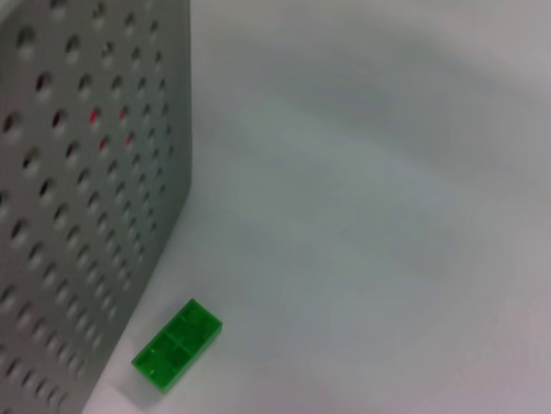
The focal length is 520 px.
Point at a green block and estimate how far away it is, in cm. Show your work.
Pixel: (176, 344)
Endpoints: (147, 378), (208, 312)
Span in pixels = sqrt((208 - 147)^2 + (378 - 312)^2) = 90 px
Actual span ≈ 3.2 cm
Distance from the camera = focal length * actual span / span in pixels = 520 * 3.2 / 90 = 18.5 cm
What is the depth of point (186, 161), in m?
0.201
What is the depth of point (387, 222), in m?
0.236
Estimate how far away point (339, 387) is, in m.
0.199
